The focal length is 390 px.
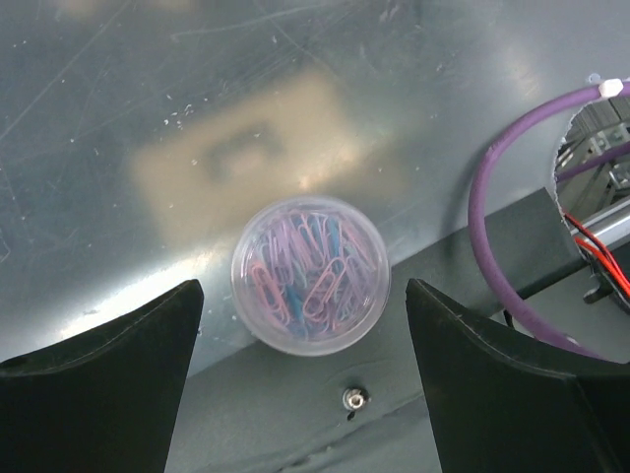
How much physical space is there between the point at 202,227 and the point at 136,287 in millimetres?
46

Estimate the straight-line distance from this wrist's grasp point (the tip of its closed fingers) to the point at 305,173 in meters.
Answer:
0.071

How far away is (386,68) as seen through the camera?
0.197m

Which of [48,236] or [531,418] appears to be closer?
[531,418]

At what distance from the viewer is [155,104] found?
197 mm

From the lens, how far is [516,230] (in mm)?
194

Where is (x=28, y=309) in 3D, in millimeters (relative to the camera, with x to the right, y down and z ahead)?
(-150, 37, 197)

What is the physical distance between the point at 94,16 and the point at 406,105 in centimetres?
16.7

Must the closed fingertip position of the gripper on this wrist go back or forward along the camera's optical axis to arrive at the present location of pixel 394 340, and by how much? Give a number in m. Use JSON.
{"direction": "forward", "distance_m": 0.047}

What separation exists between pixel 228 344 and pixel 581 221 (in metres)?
0.189

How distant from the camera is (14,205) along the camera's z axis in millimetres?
197

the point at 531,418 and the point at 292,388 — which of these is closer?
the point at 531,418

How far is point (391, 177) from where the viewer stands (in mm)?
197

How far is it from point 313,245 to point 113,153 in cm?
11.7

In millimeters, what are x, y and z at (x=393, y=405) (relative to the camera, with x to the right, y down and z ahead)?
(38, 85, 196)

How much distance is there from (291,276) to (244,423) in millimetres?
88

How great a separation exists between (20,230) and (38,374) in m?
0.171

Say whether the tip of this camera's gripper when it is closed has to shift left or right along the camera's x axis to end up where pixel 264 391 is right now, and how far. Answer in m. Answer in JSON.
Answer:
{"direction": "left", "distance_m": 0.021}

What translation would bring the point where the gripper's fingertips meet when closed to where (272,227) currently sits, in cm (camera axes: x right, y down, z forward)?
(-1.3, -2.4, 1.7)

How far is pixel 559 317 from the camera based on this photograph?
19.2 centimetres

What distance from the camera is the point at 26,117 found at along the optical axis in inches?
7.76

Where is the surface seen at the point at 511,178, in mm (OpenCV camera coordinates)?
(98, -30, 195)

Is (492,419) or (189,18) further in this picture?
(189,18)

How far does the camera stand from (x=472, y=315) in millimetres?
104

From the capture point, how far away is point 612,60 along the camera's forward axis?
7.71 inches
